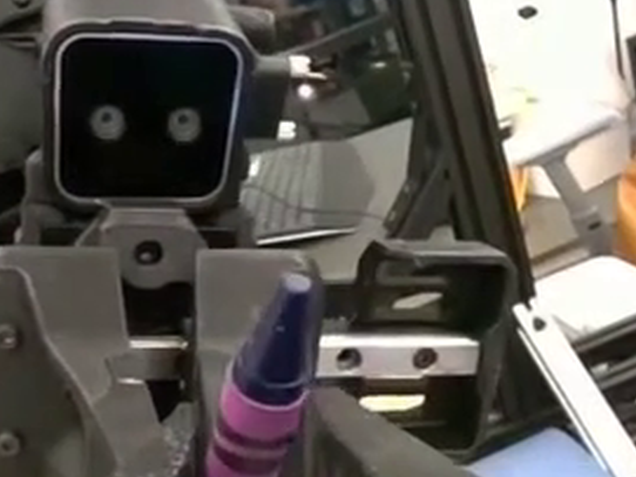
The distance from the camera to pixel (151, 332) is 18 centimeters.
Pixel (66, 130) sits 18 centimeters from the camera.
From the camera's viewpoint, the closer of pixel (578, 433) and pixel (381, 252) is pixel (381, 252).
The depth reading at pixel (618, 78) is 321 centimeters.
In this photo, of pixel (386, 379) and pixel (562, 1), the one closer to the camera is pixel (386, 379).
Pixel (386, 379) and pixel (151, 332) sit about 7 centimeters from each other.
